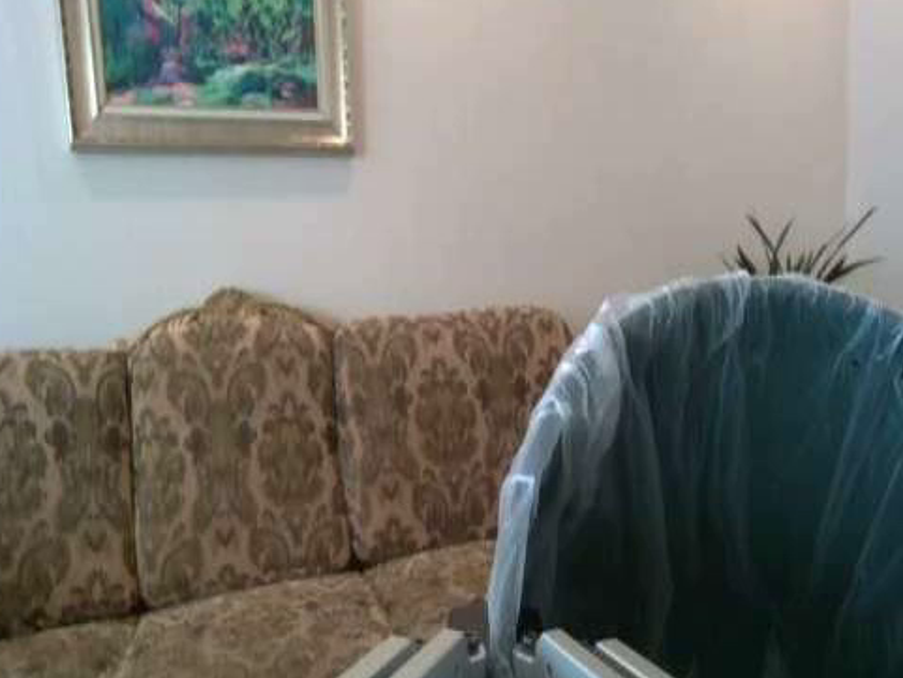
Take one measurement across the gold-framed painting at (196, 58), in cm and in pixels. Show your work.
Actual size ≈ 77.2 cm
Endpoints: (66, 58), (348, 58)
Apparent size = 348 − 66 = 282 px
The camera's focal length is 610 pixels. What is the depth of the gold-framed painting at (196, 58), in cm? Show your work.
Depth = focal length × actual size ÷ apparent size = 610 × 77.2 ÷ 282 = 167.0 cm
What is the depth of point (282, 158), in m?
1.885
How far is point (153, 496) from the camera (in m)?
1.521
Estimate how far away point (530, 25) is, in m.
2.114
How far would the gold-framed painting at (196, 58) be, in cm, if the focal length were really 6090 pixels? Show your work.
Depth = focal length × actual size ÷ apparent size = 6090 × 77.2 ÷ 282 = 1667.2 cm
